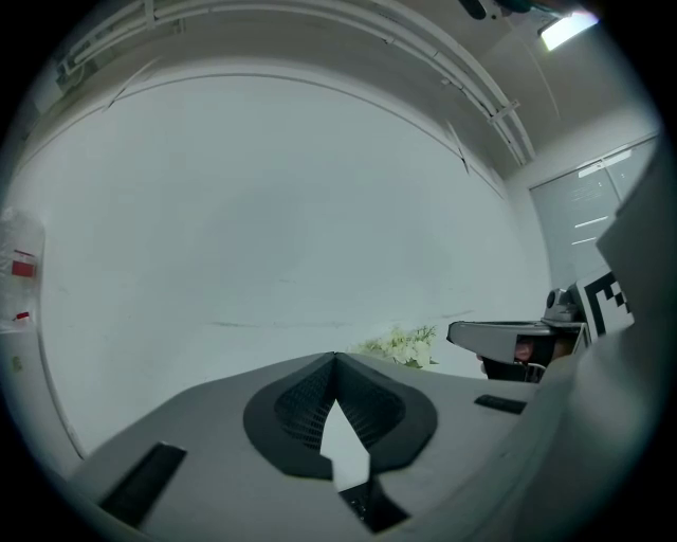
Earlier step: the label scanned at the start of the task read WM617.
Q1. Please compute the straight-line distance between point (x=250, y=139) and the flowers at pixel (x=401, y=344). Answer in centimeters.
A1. Straight line: 77.8 centimetres.

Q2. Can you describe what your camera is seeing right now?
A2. A fisheye view past a grey gripper with black ridged fingers shows a large pale, blank surface, some whitish flowers, pipes near the ceiling and another device with a black-and-white marker on the right.

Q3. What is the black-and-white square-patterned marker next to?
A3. A grey, gripper-like device

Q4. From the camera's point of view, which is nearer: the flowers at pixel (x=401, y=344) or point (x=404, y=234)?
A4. Should be the flowers at pixel (x=401, y=344).

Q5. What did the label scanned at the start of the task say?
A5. WM617

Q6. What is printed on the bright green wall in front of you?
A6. The wall in front is plain white or pale grey, not bright green, and nothing is printed on it.

